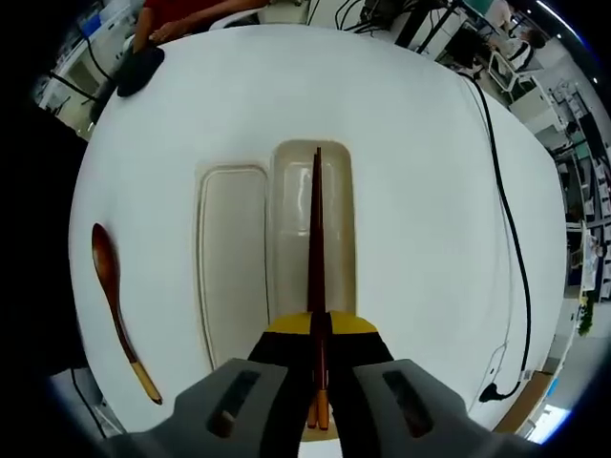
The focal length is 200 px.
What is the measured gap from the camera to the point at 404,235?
150mm

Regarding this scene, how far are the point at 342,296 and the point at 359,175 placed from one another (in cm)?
9.1

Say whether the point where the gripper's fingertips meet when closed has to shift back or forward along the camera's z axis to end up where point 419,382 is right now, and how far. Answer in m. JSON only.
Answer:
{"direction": "back", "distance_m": 0.084}

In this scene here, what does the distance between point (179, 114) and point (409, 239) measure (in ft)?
0.78

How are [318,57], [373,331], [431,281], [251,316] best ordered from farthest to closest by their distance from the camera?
[318,57] → [431,281] → [251,316] → [373,331]

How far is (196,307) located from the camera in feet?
0.40

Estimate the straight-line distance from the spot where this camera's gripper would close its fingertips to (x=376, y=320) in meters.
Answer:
0.04

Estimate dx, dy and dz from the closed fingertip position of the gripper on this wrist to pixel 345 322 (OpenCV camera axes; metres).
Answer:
(0.004, -0.006, -0.035)

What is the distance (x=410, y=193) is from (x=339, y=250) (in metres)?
0.08

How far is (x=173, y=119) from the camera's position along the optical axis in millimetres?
138

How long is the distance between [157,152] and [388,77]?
25.3 cm

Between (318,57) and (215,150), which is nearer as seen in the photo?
(215,150)

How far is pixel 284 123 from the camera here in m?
0.15

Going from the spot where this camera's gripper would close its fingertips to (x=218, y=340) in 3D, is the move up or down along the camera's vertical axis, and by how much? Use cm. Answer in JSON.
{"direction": "down", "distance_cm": 3.0}

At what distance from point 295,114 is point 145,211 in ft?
0.50

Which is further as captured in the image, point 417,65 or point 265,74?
point 417,65

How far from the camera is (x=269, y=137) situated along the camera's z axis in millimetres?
147

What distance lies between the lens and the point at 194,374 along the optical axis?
11.0 centimetres

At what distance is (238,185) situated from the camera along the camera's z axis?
137mm

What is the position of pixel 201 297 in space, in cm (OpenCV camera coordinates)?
(-8.2, 5.3, 12.3)

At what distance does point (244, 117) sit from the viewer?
147 mm

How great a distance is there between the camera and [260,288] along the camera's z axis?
0.421ft

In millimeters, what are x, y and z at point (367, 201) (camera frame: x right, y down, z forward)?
(40, -17, 150)

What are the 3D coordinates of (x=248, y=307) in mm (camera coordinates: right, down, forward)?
(-46, 58, 125)

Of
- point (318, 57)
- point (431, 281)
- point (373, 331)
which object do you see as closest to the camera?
point (373, 331)

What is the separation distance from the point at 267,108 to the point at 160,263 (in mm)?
156

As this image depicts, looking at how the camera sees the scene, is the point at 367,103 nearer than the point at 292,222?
No
